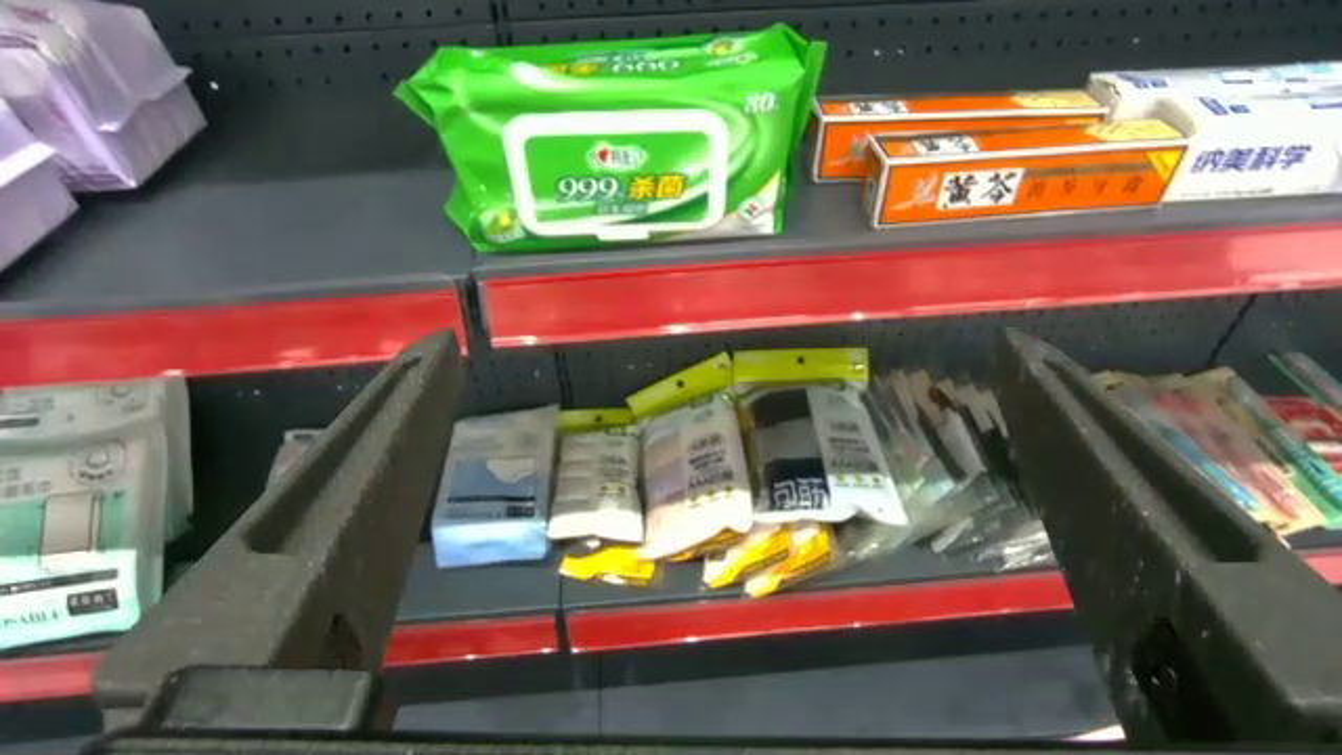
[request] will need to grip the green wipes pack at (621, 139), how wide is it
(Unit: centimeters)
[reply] 10.6 cm.
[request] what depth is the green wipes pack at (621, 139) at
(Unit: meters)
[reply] 0.348 m.
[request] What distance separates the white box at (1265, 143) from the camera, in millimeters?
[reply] 421 mm.
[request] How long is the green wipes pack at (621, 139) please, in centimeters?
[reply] 18.4 cm.
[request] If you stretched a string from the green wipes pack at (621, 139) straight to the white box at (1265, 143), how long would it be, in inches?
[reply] 15.4 in.
